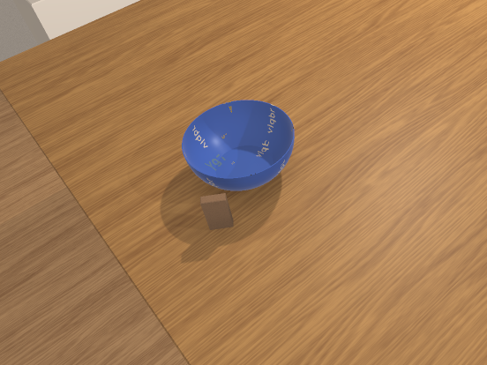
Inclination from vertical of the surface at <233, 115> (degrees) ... 19 degrees
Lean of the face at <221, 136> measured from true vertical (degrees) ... 40 degrees
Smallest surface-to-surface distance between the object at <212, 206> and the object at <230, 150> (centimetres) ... 1.6cm
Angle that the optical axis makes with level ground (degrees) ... 48 degrees
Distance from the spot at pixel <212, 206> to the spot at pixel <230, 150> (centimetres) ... 15.4cm
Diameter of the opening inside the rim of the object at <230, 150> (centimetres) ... 16.1cm
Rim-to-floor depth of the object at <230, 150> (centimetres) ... 6.4cm
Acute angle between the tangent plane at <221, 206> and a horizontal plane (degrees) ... 90 degrees
